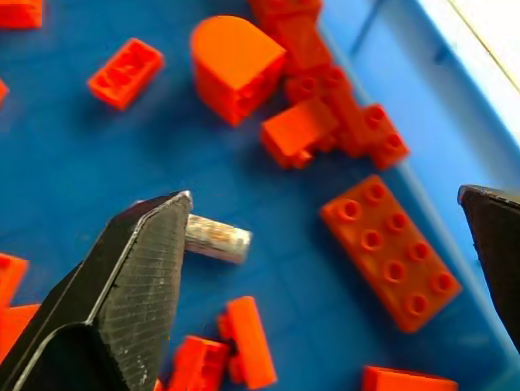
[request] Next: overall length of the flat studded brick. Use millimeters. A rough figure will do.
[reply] Somewhere around 58 mm.
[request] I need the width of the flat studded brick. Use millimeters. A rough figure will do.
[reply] roughly 30 mm
